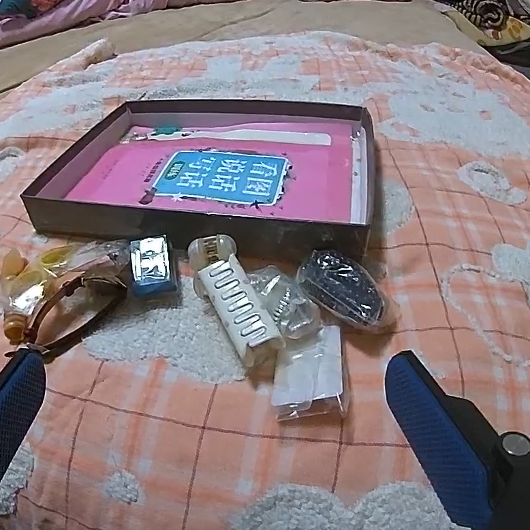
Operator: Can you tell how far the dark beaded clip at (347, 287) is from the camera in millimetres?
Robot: Its depth is about 260 mm.
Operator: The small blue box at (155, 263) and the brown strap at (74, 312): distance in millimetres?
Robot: Straight line: 75 mm.
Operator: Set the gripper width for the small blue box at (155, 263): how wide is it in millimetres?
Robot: Roughly 32 mm.
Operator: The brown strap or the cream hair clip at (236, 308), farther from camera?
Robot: The brown strap lies farther out.
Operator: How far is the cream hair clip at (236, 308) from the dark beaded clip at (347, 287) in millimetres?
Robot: 73 mm
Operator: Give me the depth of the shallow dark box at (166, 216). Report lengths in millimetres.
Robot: It's about 317 mm away.
